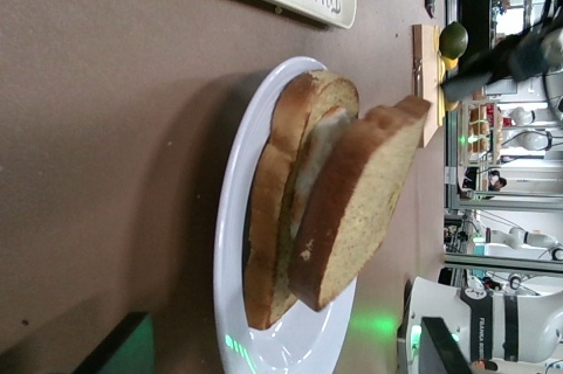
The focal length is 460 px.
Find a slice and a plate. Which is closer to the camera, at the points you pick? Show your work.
Slice: pixel (361, 181), depth ≈ 20.4 cm
Plate: pixel (280, 366), depth ≈ 26.3 cm
Depths: 20.4 < 26.3
Closer to the camera: slice
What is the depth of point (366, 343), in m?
0.554
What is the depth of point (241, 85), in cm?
26.5
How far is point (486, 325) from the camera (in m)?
0.754
